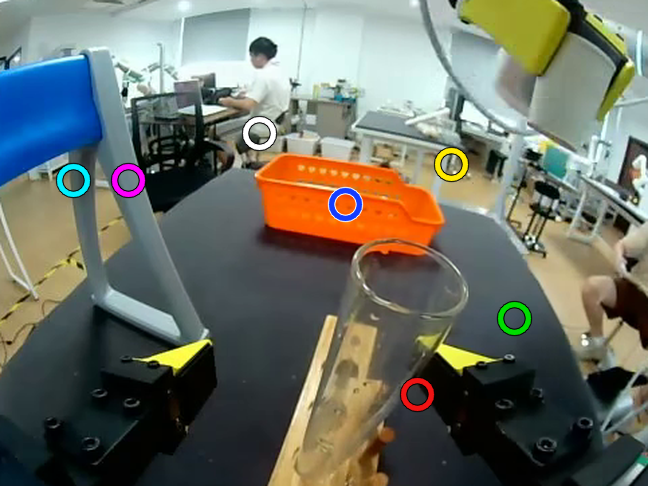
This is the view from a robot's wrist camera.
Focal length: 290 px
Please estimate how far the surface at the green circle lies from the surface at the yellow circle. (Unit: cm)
444.9
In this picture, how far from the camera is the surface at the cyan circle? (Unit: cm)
17.1
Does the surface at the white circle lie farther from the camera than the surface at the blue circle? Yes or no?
Yes.
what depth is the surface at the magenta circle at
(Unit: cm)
16.1
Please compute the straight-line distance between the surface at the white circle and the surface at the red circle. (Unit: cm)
241.6
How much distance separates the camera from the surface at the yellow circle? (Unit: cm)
416.6
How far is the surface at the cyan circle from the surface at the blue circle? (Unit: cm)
34.1
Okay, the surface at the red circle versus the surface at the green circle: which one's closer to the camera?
surface at the red circle
